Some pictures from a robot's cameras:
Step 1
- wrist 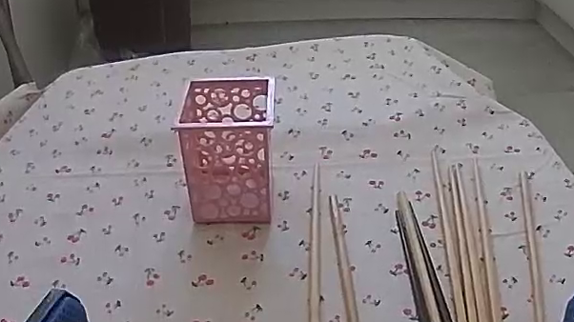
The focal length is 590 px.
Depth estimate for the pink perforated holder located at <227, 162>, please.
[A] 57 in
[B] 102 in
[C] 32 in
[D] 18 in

[D] 18 in

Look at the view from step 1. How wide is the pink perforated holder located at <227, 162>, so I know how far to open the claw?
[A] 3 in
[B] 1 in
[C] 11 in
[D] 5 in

[A] 3 in

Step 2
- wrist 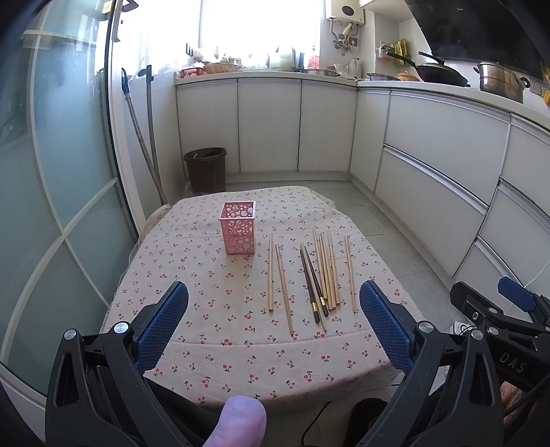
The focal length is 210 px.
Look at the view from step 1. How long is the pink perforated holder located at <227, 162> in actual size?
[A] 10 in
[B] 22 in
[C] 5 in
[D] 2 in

[C] 5 in

